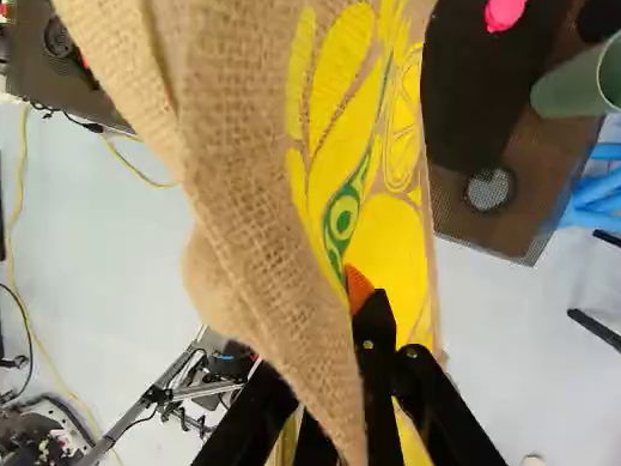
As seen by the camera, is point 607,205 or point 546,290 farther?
point 546,290

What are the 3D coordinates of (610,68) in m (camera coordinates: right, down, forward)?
(0.406, -0.224, 0.324)

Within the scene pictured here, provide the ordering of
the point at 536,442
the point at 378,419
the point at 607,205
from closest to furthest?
the point at 378,419 → the point at 607,205 → the point at 536,442

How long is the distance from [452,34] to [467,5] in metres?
0.045

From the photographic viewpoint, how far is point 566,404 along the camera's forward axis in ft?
3.670

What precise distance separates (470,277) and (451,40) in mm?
932

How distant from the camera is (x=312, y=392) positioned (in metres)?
0.089

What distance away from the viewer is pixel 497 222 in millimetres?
485

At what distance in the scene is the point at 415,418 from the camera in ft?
0.368

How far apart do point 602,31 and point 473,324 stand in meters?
1.082

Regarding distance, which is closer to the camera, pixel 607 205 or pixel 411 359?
pixel 411 359

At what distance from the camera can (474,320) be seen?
1.135m

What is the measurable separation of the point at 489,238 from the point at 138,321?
1.679 m

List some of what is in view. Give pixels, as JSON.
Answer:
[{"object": "round mesh disc", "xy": [488, 188]}]

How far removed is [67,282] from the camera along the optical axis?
161.3 cm

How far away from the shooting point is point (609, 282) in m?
0.955

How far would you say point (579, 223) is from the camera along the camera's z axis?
816 mm

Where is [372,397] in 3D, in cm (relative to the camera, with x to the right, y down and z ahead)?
(2.3, 6.0, 10.1)
